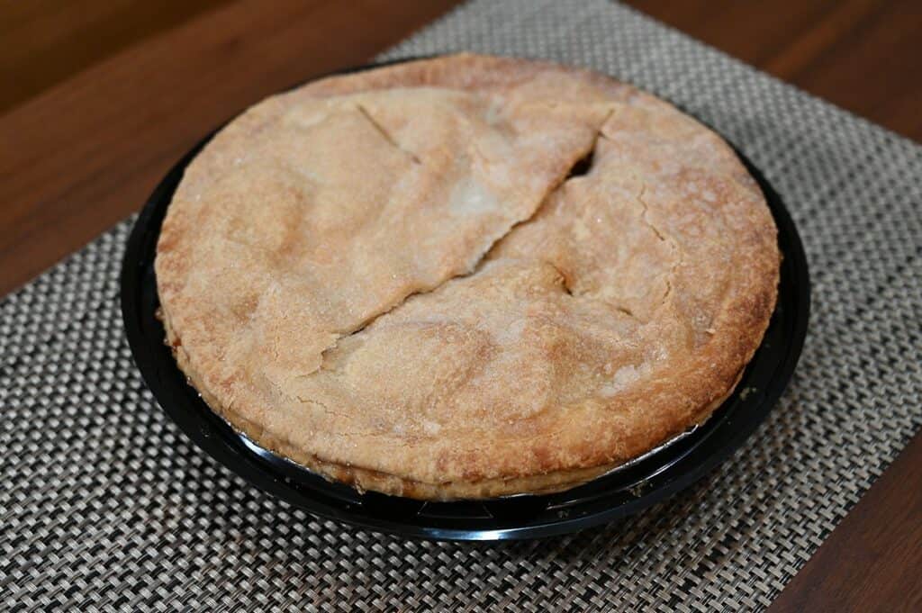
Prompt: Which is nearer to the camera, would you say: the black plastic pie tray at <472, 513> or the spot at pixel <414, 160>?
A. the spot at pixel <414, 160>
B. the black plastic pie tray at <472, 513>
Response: B

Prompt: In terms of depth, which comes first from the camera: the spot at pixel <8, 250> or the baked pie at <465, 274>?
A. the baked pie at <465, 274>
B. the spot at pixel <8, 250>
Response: A

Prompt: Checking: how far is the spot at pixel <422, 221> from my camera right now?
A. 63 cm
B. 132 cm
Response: A

